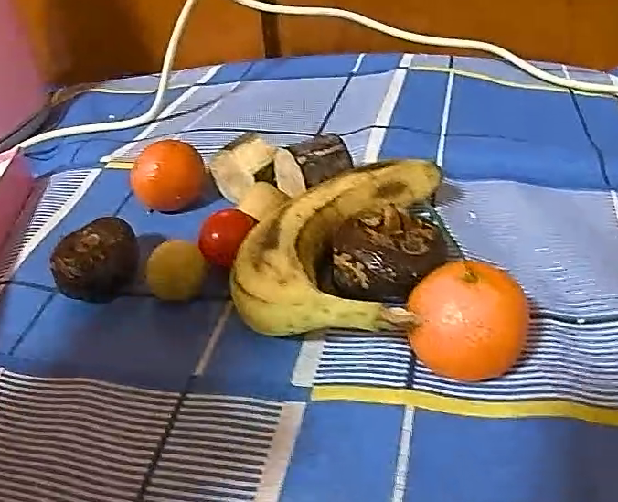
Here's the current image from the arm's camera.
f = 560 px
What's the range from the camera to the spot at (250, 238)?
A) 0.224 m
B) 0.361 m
A)
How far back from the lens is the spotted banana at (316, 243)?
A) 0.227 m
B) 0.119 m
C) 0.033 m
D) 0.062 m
A)
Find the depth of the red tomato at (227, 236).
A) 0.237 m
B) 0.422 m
A)
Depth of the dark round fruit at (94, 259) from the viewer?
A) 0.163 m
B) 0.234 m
B)
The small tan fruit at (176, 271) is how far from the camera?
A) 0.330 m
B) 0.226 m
B)
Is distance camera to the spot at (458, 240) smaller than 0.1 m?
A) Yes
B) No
B)
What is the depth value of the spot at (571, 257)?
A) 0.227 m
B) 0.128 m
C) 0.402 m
A)
